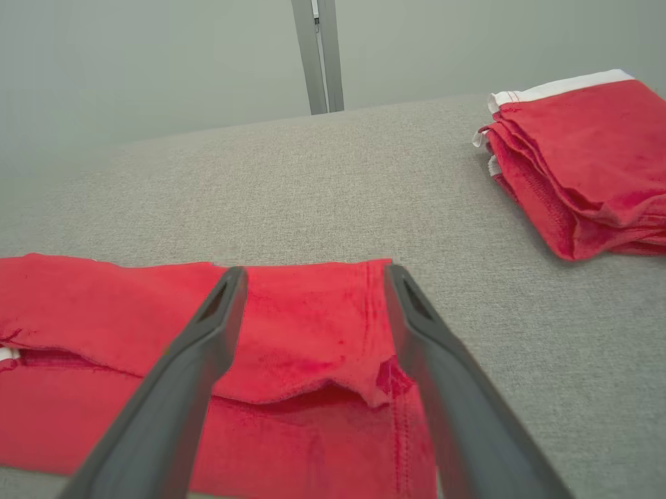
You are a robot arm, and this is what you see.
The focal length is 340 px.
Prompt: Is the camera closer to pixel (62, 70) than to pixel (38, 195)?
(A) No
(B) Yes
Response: A

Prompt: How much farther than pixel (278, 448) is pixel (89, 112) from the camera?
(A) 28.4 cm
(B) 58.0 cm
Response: B

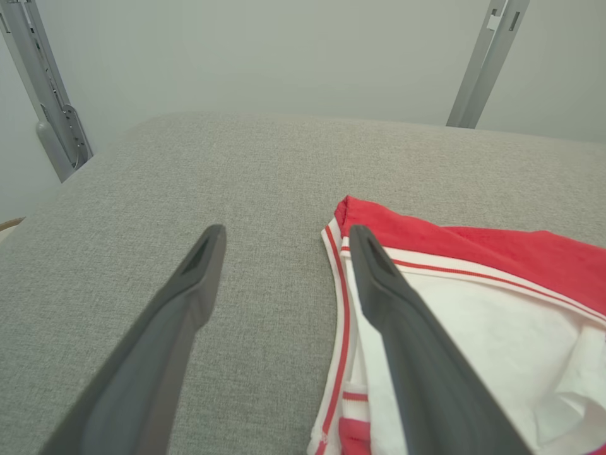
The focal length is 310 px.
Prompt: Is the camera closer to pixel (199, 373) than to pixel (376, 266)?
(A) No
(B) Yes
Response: A

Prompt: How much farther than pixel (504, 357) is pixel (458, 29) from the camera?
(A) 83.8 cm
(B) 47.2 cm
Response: B

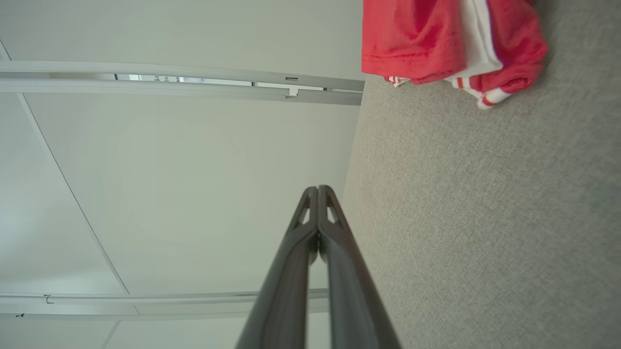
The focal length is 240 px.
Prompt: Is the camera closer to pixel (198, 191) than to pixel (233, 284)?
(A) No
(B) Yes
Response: B

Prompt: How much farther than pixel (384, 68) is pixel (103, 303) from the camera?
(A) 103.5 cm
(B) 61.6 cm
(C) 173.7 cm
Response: A

